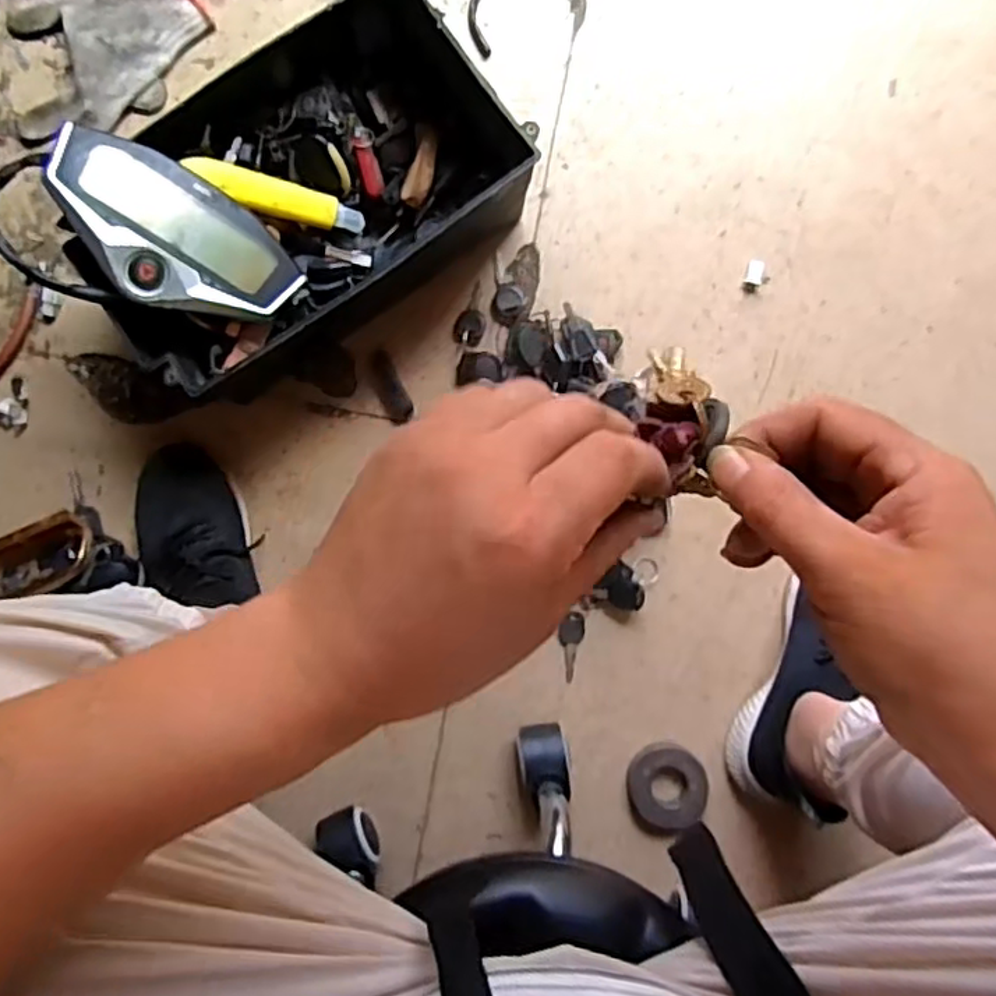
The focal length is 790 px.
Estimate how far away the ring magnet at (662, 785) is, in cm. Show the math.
Opposite edges: (667, 742), (667, 839)
True span: about 8.3 cm
Span in pixels = 839 - 742 = 97 px
Depth = focal length * true span / span in pixels = 790 * 8.3 / 97 = 67.6 cm
